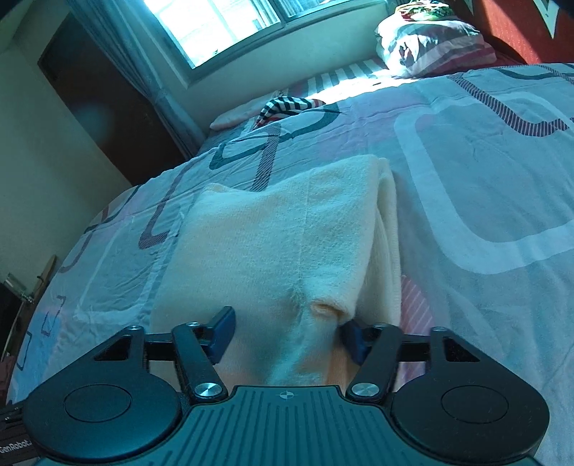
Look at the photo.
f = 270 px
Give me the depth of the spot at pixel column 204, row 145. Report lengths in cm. 160.4 centimetres or so.
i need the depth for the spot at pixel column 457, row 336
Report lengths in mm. That's 76 millimetres.
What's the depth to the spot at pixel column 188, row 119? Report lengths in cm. That's 184.8 centimetres.
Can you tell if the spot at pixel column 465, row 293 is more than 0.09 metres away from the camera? Yep
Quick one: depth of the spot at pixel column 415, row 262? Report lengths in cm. 16.9 centimetres or so.
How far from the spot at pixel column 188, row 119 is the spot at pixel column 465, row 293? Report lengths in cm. They're about 218.9 centimetres apart.
